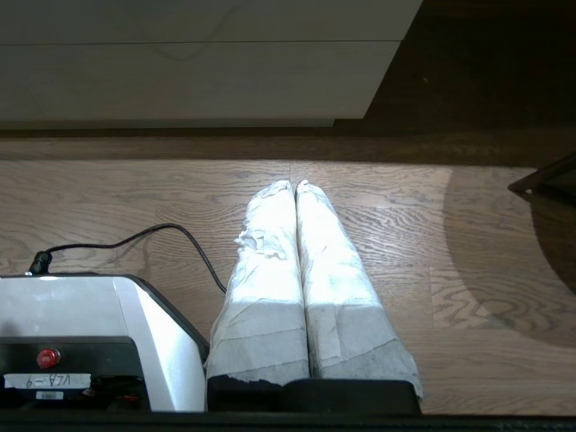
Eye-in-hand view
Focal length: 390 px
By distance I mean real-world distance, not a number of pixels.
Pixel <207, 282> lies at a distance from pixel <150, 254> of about 5.6 inches.
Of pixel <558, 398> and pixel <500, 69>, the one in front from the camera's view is pixel <558, 398>.
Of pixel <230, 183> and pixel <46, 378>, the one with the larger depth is pixel <230, 183>.
